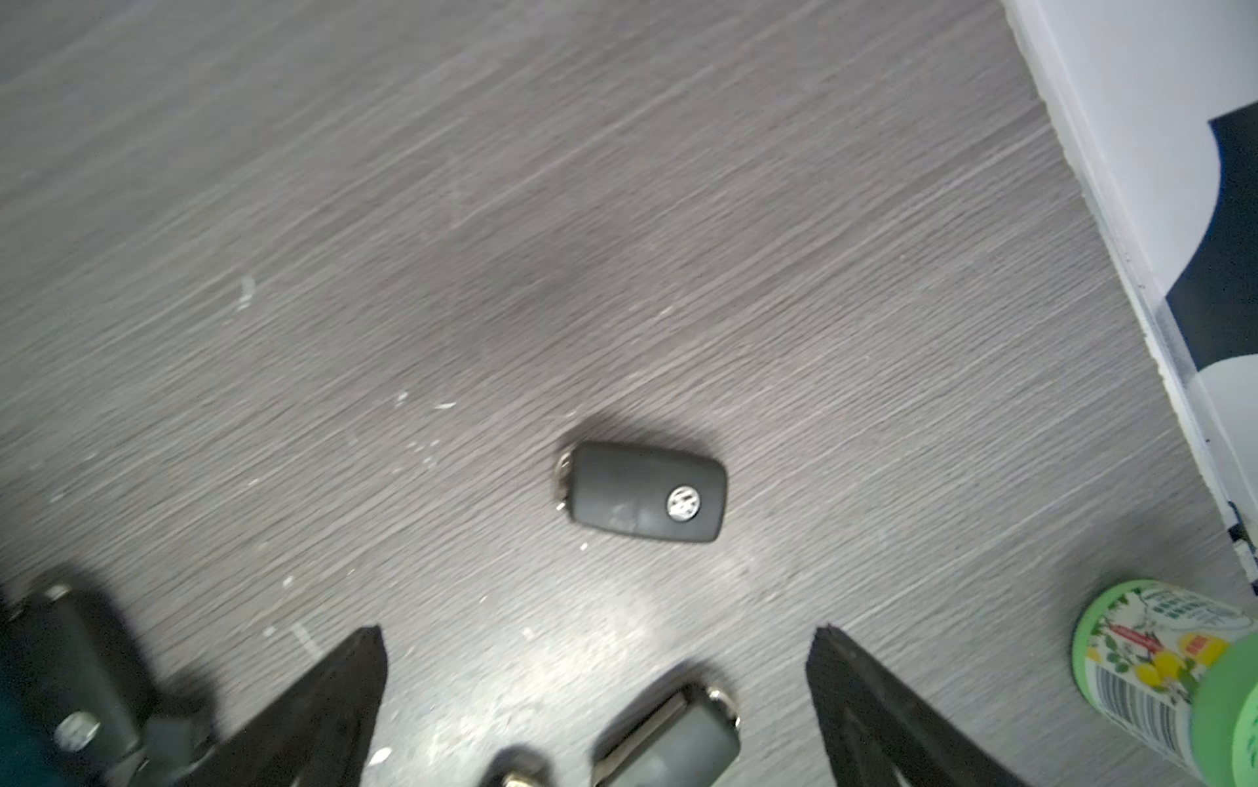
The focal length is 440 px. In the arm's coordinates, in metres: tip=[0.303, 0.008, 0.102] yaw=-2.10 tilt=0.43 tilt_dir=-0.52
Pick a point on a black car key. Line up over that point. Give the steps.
Black car key: pixel (635, 490)
Spot straight below the gripper: (614, 526)
Error right in the image ≈ 0.009 m
Error up in the image ≈ 0.013 m
Image right, in the arm's axes = (cos(yaw), sin(yaw)) = (cos(-2.10), sin(-2.10)) = (-0.505, -0.863)
Image up, in the arm's axes = (-sin(yaw), cos(yaw)) = (0.863, -0.505)
Move = error right · image right + error up · image up = 0.009 · (-0.505, -0.863) + 0.013 · (0.863, -0.505) = (0.007, -0.014) m
Target = tip + move = (0.303, 0.008) + (0.007, -0.014) = (0.310, -0.006) m
Length of the move = √(0.007² + (-0.014)²) = 0.016 m
Lined up before the move (within 0.02 m)? 0.016 < 0.02, so yes
